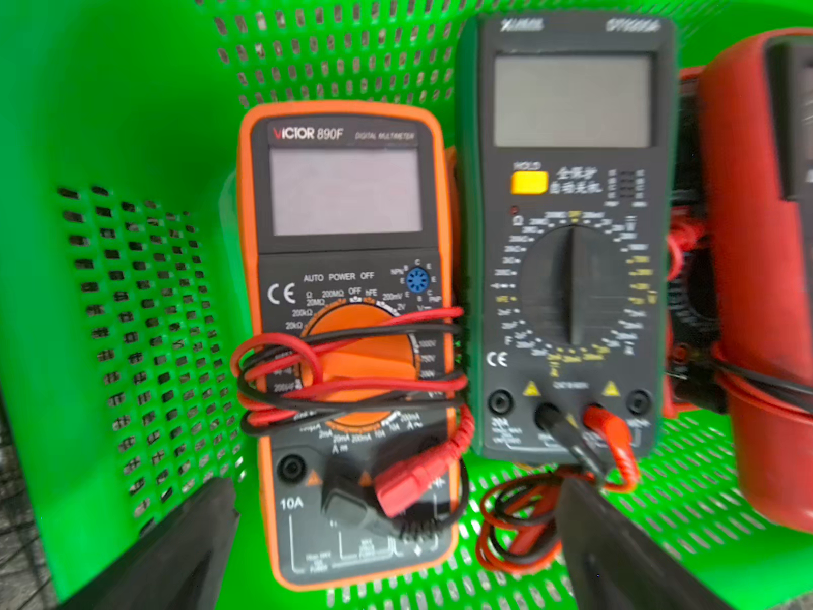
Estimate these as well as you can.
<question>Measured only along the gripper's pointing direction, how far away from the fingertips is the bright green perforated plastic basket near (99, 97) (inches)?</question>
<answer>Roughly 2.6 inches</answer>
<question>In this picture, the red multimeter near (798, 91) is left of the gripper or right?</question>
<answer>Right</answer>
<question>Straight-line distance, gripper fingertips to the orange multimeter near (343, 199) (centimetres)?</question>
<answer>Roughly 9.3 centimetres</answer>
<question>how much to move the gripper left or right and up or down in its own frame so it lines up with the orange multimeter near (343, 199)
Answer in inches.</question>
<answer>Left 0.7 inches; up 2.5 inches</answer>
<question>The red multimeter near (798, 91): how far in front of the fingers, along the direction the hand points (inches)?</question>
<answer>Roughly 3.3 inches</answer>
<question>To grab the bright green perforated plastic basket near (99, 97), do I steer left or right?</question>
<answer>Left</answer>
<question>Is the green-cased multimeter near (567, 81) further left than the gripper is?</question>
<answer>No</answer>
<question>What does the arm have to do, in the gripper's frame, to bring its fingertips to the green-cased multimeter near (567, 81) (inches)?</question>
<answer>Right 2.6 inches; up 4.0 inches; forward 3.5 inches</answer>
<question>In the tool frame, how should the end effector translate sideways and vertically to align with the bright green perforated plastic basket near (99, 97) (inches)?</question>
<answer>Left 3.8 inches; up 3.7 inches</answer>
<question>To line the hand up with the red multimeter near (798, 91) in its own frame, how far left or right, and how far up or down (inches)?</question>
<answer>Right 5.9 inches; up 3.8 inches</answer>
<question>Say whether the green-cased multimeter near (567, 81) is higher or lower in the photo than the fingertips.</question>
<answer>Higher</answer>
